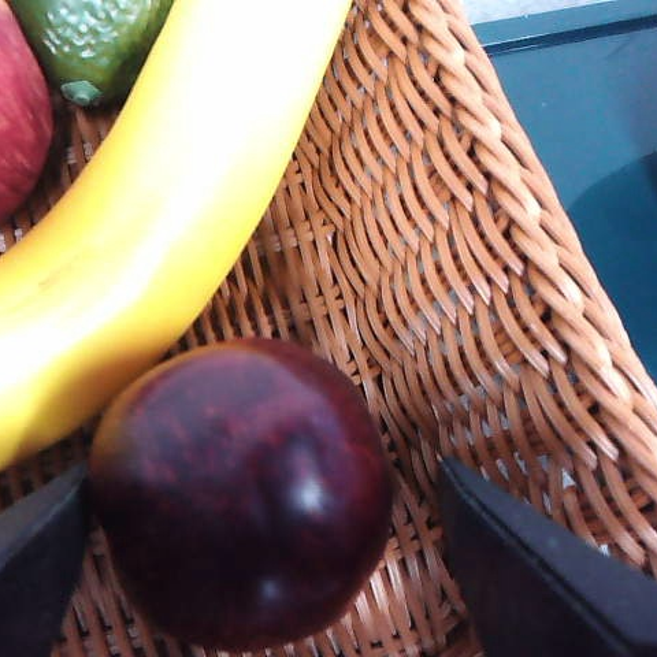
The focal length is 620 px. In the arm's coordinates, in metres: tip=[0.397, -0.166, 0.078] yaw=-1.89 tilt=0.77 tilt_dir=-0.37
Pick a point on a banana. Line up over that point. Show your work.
Banana: at (81, 262)
Going straight down, the gripper lands at: (272, 478)
Offset right in the image ≈ -0.041 m
Offset up in the image ≈ 0.043 m
Image right, in the arm's axes = (cos(yaw), sin(yaw)) = (cos(-1.89), sin(-1.89)) = (-0.314, -0.949)
Image up, in the arm's axes = (-sin(yaw), cos(yaw)) = (0.949, -0.314)
Move = offset right * image right + offset up * image up = -0.041 * (-0.314, -0.949) + 0.043 * (0.949, -0.314) = (0.054, 0.025) m
Target = tip + move = (0.397, -0.166) + (0.054, 0.025) = (0.451, -0.141) m
Length of the move = sqrt(0.054^2 + 0.025^2) = 0.060 m
Lined up already (within 0.02 m)? 0.060 >= 0.02, so no
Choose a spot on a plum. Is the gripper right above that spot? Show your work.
Plum: at (241, 494)
Going straight down, the gripper lands at: (272, 478)
Offset right in the image ≈ -0.006 m
Offset up in the image ≈ -0.007 m
Image right, in the arm's axes = (cos(yaw), sin(yaw)) = (cos(-1.89), sin(-1.89)) = (-0.314, -0.949)
Image up, in the arm's axes = (-sin(yaw), cos(yaw)) = (0.949, -0.314)
Move = offset right * image right + offset up * image up = -0.006 * (-0.314, -0.949) + (-0.007) * (0.949, -0.314) = (-0.005, 0.008) m
Target = tip + move = (0.397, -0.166) + (-0.005, 0.008) = (0.392, -0.158) m
Length of the move = sqrt((-0.005)^2 + 0.008^2) = 0.009 m
Lined up (within 0.02 m)? 0.009 < 0.02, so yes
